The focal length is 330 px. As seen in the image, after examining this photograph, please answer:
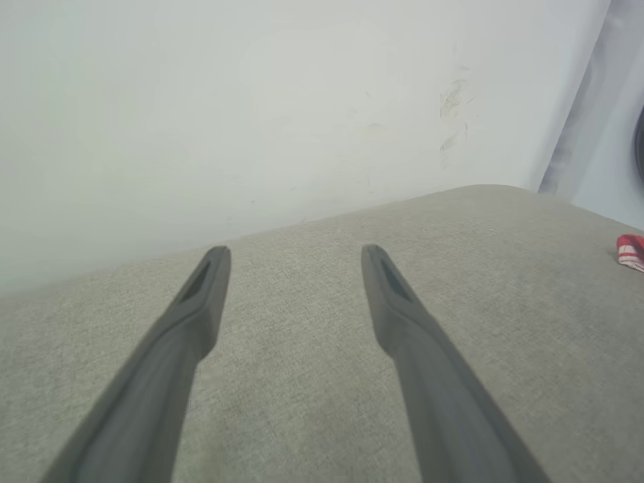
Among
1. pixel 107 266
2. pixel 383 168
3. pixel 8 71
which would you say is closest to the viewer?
pixel 8 71

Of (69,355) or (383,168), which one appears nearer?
(69,355)

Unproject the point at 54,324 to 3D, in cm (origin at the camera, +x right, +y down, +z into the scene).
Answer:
(-18.5, 5.8, 22.0)

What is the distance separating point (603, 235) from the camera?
0.392 metres

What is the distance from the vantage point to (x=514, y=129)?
0.798m

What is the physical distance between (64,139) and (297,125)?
0.296 meters

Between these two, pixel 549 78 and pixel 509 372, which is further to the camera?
pixel 549 78

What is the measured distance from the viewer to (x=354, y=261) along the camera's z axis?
11.94 inches

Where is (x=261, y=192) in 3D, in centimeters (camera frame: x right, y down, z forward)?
(-9.5, -7.7, 51.1)

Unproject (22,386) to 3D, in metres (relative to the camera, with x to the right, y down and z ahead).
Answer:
(-0.167, 0.081, 0.174)

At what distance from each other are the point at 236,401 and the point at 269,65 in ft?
1.362

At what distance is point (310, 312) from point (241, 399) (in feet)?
0.258

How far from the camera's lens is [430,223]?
0.384 metres

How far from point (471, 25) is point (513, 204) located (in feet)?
1.216

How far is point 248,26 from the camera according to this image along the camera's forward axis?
40.3cm

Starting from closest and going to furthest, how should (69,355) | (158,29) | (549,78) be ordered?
(69,355) < (158,29) < (549,78)

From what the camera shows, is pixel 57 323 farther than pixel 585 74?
No

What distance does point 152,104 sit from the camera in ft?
1.246

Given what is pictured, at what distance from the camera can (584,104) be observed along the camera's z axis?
85.1cm

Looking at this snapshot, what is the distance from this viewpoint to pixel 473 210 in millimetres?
425

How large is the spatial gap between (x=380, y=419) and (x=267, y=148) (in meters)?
0.404

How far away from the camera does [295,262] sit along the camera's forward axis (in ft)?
0.984

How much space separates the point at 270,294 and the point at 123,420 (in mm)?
203
